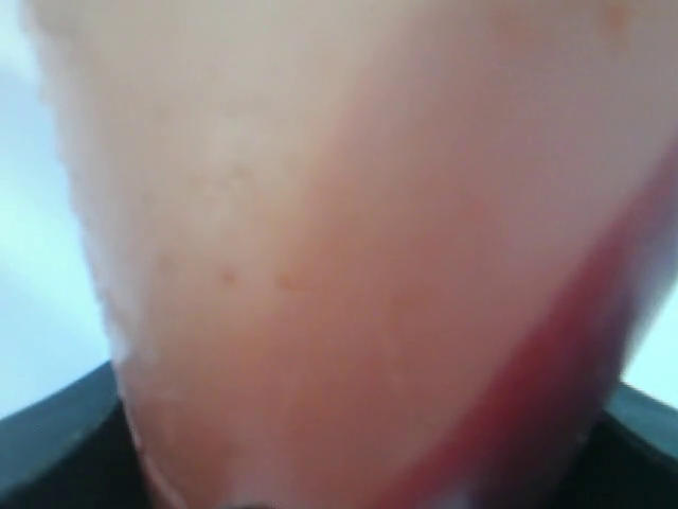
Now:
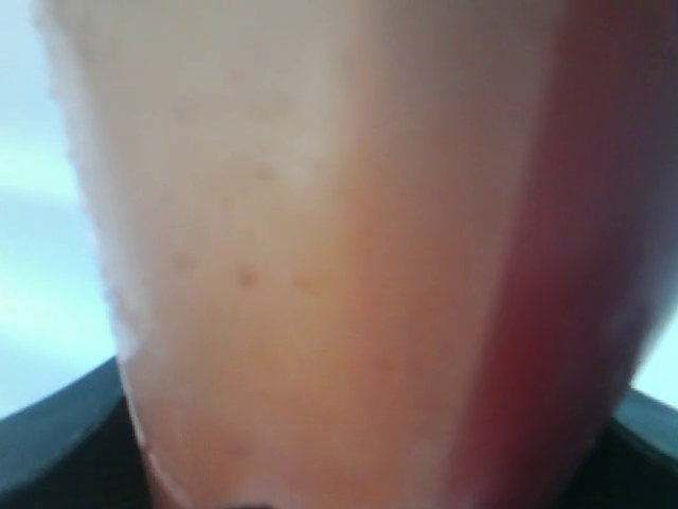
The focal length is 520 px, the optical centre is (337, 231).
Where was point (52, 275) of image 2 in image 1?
out of view
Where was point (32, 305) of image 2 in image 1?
out of view
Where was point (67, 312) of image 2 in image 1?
out of view
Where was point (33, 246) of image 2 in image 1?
out of view
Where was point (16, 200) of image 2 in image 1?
out of view
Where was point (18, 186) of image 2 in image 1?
out of view
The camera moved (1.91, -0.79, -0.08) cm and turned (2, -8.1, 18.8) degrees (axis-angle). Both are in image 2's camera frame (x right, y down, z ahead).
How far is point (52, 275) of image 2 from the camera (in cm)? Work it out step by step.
Same point in image 1: out of view, so can't triangulate
Depth by eye ≈ 44.4 cm
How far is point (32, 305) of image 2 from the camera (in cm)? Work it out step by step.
Same point in image 1: out of view, so can't triangulate
Depth by eye ≈ 44.3 cm
